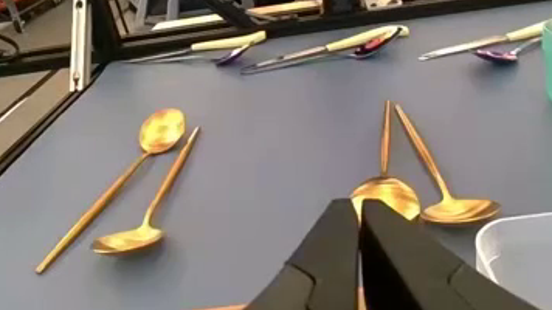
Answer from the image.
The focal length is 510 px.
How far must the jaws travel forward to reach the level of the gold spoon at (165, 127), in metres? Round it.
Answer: 0.37 m
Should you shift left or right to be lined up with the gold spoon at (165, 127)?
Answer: left
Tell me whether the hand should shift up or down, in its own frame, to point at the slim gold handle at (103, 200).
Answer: down
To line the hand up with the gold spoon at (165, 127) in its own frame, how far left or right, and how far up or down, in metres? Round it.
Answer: left 0.15 m; down 0.11 m
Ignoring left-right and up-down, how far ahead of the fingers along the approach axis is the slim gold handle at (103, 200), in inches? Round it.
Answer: 11 in
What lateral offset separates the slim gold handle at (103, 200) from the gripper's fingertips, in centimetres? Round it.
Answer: left 18 cm
